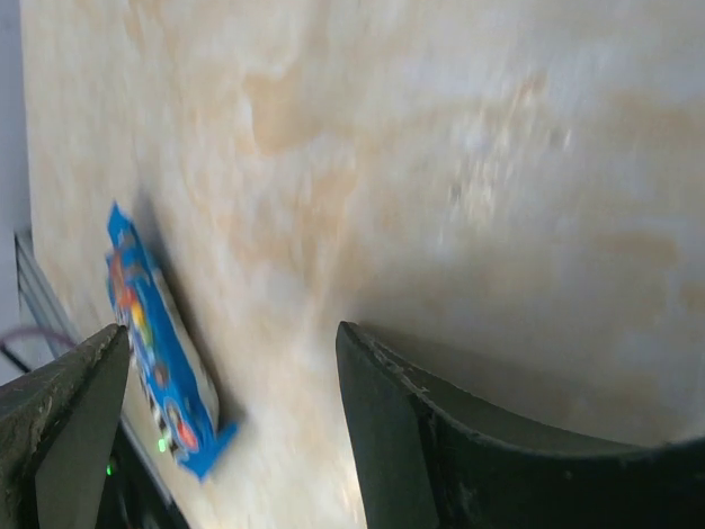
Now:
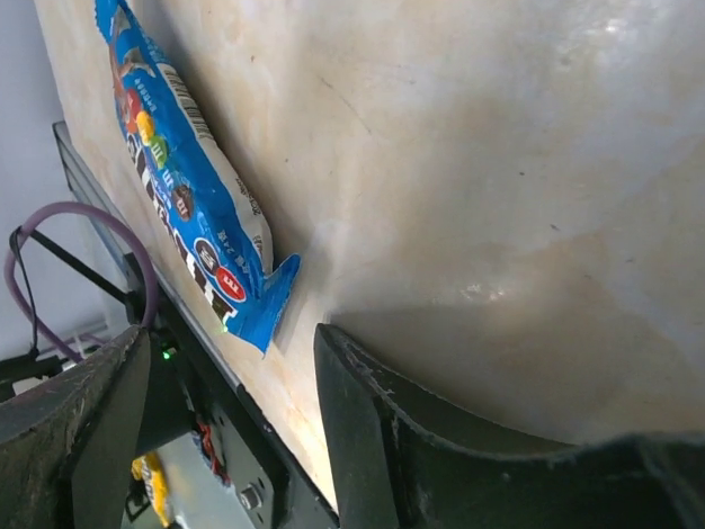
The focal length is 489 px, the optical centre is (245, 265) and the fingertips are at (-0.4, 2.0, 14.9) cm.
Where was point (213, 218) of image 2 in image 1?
[182, 392]
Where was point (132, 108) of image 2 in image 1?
[128, 299]
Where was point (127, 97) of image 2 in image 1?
[126, 291]
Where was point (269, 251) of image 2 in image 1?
[216, 415]
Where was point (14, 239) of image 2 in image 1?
out of view
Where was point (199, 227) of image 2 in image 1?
[171, 396]
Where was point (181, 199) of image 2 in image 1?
[160, 374]
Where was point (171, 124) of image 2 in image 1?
[158, 320]
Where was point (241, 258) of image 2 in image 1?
[198, 420]
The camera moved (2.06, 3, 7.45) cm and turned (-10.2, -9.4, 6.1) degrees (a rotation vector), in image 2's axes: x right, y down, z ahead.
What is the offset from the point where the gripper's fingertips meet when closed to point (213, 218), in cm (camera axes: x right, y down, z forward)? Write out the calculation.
Match in image 1: (182, 392)
Lens distortion: small
With the camera's turn undone = (182, 392) rotated by (10.2, 9.4, -6.1) degrees = (272, 303)
Parallax in y = 303 - 218 = 85 px
Pixels from centre = 303 - 265 = 38 px
Depth = (focal length · move down - pixels from centre · move ahead) / parallax = (489 · 3 - 38 · 7.45) / 85 = (1467 - 283.1) / 85 = 1183.9 / 85 = 13.9 cm
Right of the camera = (x - centre x) · depth / focal length = (213 - 245) · 13.9 / 489 = -0.9 cm
Down from the camera = (y - centre y) · depth / focal length = (218 - 265) · 13.9 / 489 = -1.3 cm
Offset = (right, down, depth) - fingertips = (-0.9, -1.3, 13.9) - (-0.4, 2.0, 14.9) = (-0.5, -3.3, -1.0) cm
Between the fingers? no
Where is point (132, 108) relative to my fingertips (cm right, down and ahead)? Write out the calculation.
Match in image 1: (128, 299)
Lens distortion: small
With the camera's turn undone = (128, 299) rotated by (10.2, 9.4, -6.1) degrees = (210, 220)
Parallax in y = 220 - 108 = 112 px
Pixels from centre = 220 - 265 = -45 px
Depth = (focal length · move down - pixels from centre · move ahead) / parallax = (489 · 3 - (-45) · 7.45) / 112 = (1467 - (-335.25)) / 112 = 1802.25 / 112 = 16.1 cm
Right of the camera = (x - centre x) · depth / focal length = (132 - 245) · 16.1 / 489 = -3.7 cm
Down from the camera = (y - centre y) · depth / focal length = (108 - 265) · 16.1 / 489 = -5.2 cm
Offset = (right, down, depth) - fingertips = (-3.7, -5.2, 16.1) - (-0.4, 2.0, 14.9) = (-3.3, -7.2, 1.2) cm
Between the fingers? no
